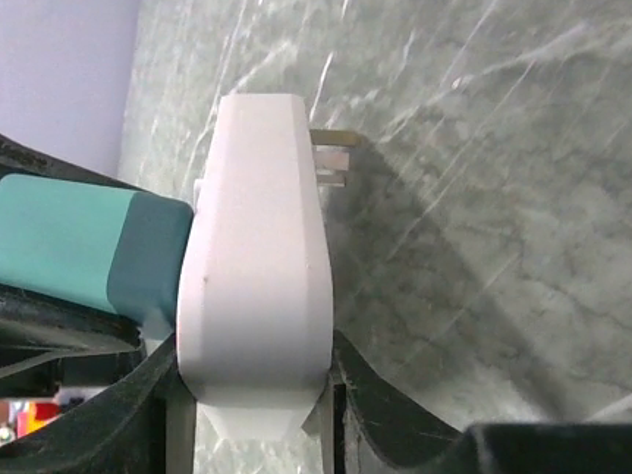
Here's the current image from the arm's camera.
**Question:** From the camera's point of view, is the point at (78, 125) or the point at (72, 374) farther away?
**Answer:** point at (78, 125)

**Question:** Can you tell me whether the point at (538, 134) or the point at (348, 43) is closer to the camera?
**Answer:** point at (538, 134)

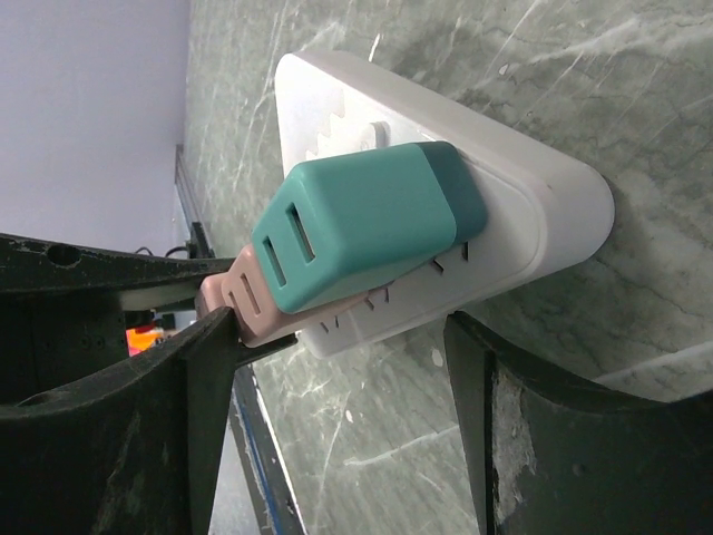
**Question:** From the camera's point of view, is the point at (428, 272) or the point at (181, 229) farther away?
**Answer:** point at (181, 229)

**Question:** Can you tell me whether the point at (133, 487) or the point at (87, 255) is closer to the camera?
**Answer:** point at (133, 487)

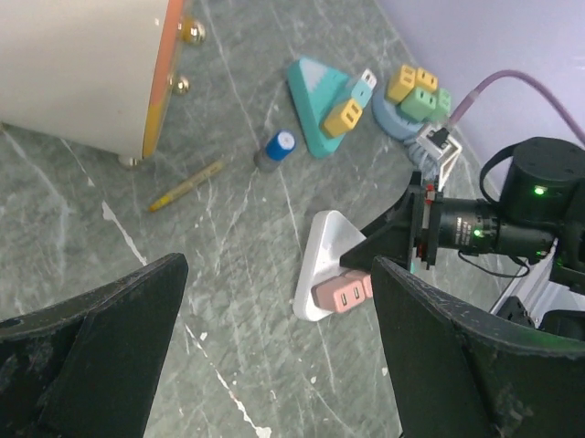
**Question:** From the camera's point of view, is the point at (445, 376) or the point at (188, 57) farther away?
**Answer:** point at (188, 57)

**Question:** Can you tell me whether the point at (574, 184) or the point at (506, 275) is closer to the camera?
**Answer:** point at (574, 184)

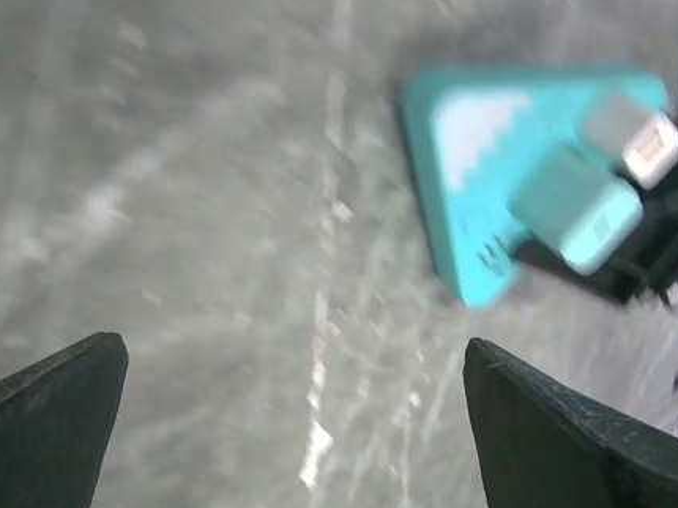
**Question:** From the camera's point of view, is the point at (500, 483) or the point at (44, 100) farther away?
**Answer:** point at (44, 100)

**Question:** Can you tell me whether the point at (265, 250) or the point at (87, 239) is closer to the camera?
**Answer:** point at (87, 239)

